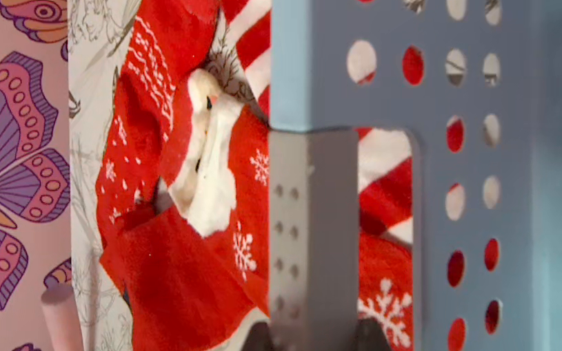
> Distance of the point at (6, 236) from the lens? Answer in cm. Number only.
56.3
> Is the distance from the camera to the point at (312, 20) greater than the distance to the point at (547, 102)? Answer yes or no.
No.
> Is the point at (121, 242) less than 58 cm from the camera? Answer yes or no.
Yes.
